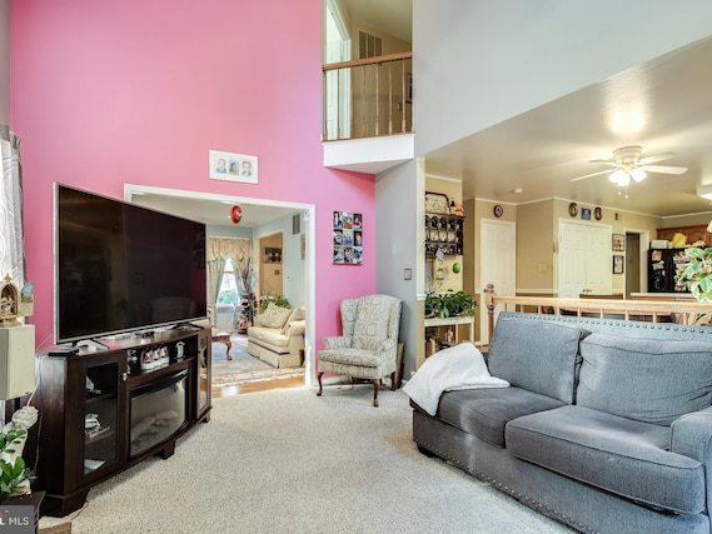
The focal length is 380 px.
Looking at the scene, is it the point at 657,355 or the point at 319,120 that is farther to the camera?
the point at 319,120

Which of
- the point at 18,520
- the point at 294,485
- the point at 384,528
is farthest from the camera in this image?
the point at 294,485

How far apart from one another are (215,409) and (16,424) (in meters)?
2.33

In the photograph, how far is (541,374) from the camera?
2.56m

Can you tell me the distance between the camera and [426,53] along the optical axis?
415 centimetres

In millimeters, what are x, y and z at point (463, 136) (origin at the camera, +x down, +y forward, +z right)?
(-1248, 3685, 1029)

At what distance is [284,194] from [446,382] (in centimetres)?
281

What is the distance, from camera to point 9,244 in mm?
2388

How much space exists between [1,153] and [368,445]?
3182mm

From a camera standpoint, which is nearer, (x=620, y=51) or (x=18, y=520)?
(x=18, y=520)

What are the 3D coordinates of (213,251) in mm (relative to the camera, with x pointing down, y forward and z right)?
(-355, 8905, -3356)

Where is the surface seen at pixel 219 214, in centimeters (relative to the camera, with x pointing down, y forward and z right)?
(-101, 728, -262)

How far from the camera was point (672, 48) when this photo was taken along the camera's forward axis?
2297mm

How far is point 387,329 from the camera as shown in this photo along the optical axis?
4290 millimetres

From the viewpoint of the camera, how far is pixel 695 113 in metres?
3.20

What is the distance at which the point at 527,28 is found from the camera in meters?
3.09

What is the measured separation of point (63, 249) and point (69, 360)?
62 centimetres

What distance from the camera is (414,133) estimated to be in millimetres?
4355

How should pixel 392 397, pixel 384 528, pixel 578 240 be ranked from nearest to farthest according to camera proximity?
pixel 384 528, pixel 392 397, pixel 578 240

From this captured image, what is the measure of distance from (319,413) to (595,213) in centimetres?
622

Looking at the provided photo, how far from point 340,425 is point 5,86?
3841 millimetres

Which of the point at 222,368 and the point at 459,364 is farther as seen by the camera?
the point at 222,368

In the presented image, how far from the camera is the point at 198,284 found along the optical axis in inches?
134
